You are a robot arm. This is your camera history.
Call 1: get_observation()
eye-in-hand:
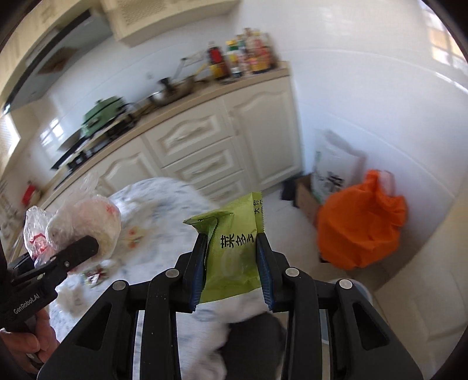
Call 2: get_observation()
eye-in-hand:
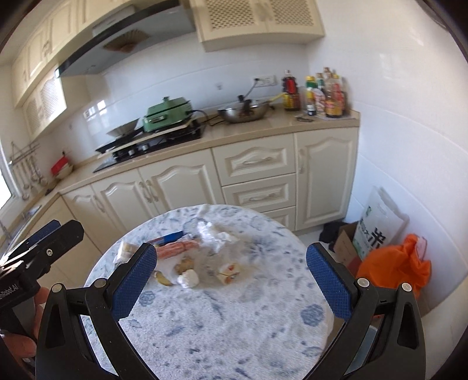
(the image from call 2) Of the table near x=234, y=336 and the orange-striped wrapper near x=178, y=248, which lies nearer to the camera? the table
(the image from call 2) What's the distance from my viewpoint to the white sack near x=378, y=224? 627 millimeters
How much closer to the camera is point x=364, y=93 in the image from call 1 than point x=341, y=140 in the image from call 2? 388 millimeters
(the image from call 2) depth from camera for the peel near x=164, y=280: 310 millimeters
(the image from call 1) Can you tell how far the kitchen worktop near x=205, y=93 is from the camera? 759 millimeters
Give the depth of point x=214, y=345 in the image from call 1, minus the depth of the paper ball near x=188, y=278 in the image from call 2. -145 millimeters
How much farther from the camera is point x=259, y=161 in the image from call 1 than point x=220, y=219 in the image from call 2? 602 millimeters
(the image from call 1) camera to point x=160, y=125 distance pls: 760 millimeters
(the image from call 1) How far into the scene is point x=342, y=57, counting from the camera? 421 millimeters
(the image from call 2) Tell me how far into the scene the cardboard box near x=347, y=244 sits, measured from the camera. 853 millimeters
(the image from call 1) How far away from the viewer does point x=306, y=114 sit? 858 millimeters
